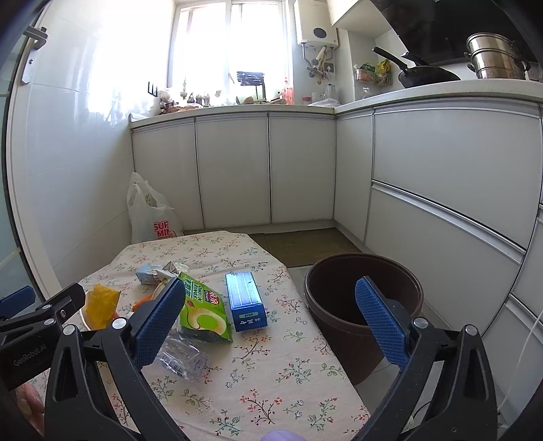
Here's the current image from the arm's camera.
**Question:** How far is the surface at (240, 346) from me, looking through this camera? Roughly is fine.
**Answer:** 291 millimeters

**Question:** i need the depth for the surface at (405, 324)
Roughly is fine.
**Answer:** 63 millimeters

**Question:** depth of the surface at (430, 177)
Roughly is fine.
**Answer:** 505 millimeters

**Question:** I'd like to know the distance between the surface at (430, 177) and the surface at (217, 116). Roughly is fine.
**Answer:** 1027 millimeters

**Question:** How far is the surface at (277, 342) located from the surface at (405, 324)? Roughly is fine.
**Answer:** 285 millimeters

